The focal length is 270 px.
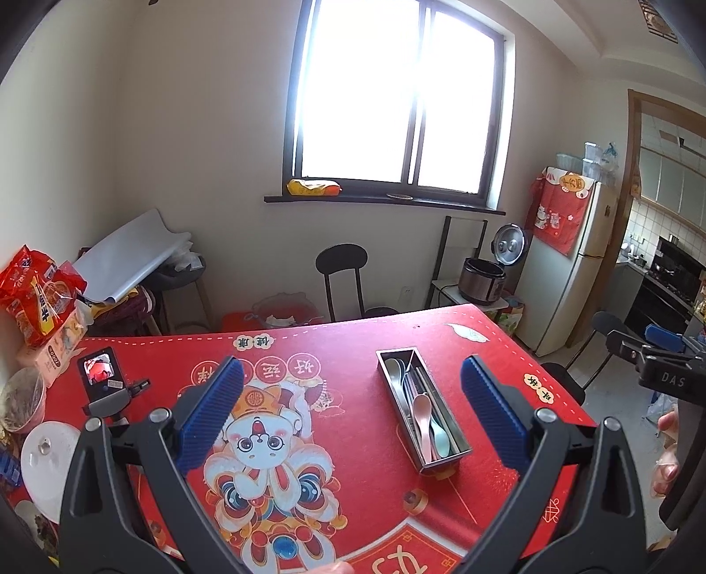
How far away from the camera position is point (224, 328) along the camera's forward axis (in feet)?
4.11

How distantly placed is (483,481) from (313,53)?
1690 mm

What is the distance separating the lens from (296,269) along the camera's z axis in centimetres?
139.4

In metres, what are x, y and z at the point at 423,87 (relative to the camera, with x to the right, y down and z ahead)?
(0.410, -1.138, 1.238)

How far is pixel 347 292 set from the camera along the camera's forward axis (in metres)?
1.57

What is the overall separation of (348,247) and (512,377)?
82.1 cm

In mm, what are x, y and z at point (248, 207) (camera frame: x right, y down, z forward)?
(-491, -358, 1175)

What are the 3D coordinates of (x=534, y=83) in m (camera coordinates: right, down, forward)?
(1.348, -1.484, 1.253)

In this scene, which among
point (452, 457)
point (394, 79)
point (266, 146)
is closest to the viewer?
point (452, 457)

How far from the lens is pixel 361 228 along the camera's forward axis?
141.6cm

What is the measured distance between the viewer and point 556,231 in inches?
58.40

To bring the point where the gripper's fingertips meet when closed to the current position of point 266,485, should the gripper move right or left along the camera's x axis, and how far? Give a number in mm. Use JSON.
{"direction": "left", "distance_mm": 135}

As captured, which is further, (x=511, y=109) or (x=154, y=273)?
(x=511, y=109)

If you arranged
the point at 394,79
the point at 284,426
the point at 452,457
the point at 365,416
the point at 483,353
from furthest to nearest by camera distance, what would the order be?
1. the point at 394,79
2. the point at 483,353
3. the point at 365,416
4. the point at 284,426
5. the point at 452,457

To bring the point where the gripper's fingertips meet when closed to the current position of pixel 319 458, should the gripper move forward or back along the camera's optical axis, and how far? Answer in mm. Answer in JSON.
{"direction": "forward", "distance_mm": 253}

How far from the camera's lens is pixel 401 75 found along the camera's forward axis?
118.1 centimetres

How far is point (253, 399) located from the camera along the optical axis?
1.558 ft

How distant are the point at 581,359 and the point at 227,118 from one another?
3003mm

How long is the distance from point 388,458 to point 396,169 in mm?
1456

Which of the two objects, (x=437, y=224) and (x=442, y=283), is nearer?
(x=437, y=224)

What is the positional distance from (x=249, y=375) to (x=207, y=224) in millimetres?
903

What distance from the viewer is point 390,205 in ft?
4.61

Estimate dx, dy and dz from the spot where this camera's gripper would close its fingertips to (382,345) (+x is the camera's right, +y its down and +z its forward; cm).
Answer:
(7.5, 12.1, 53.7)

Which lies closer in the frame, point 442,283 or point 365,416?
point 365,416

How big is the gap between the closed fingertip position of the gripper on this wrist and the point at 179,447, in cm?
9.0

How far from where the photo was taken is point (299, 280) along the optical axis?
56.18 inches

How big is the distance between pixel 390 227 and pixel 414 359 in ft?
3.27
